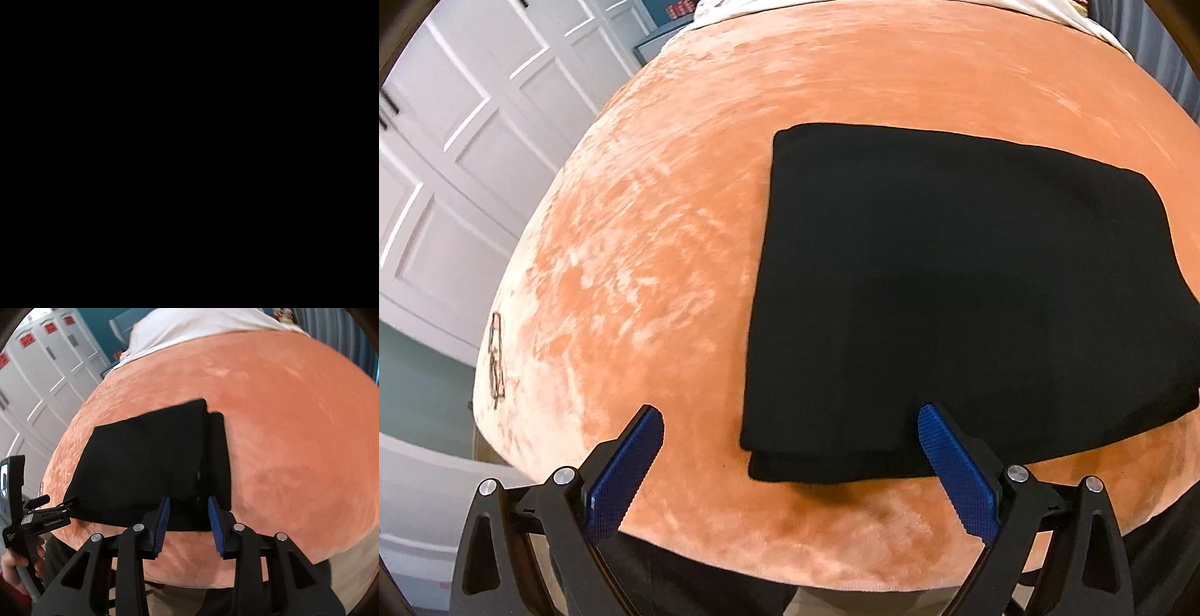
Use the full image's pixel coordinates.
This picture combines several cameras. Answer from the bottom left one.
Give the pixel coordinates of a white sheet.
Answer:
(189, 326)

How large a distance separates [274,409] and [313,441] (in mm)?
96

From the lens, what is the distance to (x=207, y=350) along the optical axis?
20.34 inches

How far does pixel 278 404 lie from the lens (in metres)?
0.231

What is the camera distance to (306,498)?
0.138 metres

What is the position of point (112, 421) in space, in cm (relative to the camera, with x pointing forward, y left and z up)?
(39.3, 23.4, 12.6)

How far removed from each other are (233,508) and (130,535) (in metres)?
0.132

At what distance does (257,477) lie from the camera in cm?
17.8

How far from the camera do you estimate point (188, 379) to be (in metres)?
0.379

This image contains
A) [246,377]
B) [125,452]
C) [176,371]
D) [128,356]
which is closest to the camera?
[125,452]

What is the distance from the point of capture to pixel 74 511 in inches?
7.98

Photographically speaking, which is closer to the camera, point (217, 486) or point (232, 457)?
point (217, 486)

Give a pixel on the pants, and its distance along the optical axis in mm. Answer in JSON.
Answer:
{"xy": [147, 464], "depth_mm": 190}

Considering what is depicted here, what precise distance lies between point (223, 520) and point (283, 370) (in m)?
0.443

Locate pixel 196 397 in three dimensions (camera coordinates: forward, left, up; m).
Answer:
(0.313, -0.019, 0.151)

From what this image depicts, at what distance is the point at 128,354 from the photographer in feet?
3.585

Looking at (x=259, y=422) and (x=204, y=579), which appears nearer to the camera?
(x=204, y=579)

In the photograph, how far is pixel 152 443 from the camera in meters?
0.206

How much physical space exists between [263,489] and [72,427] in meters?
0.799
